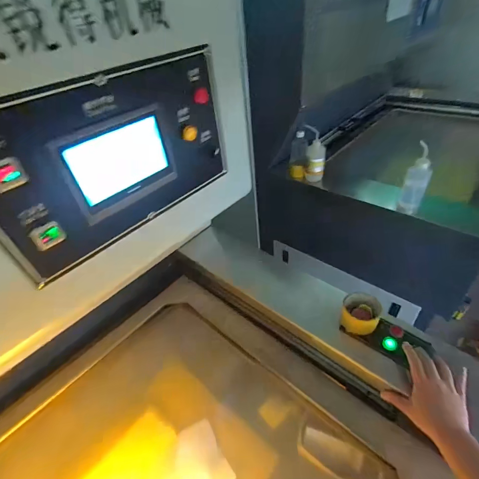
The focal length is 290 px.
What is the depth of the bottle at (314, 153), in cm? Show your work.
Edges: (315, 127), (315, 183)
Physical span ≈ 22.4 cm
Span in the image = 183 − 127 = 56 px
Depth = focal length × physical span / span in the image = 290 × 22.4 / 56 = 116.0 cm
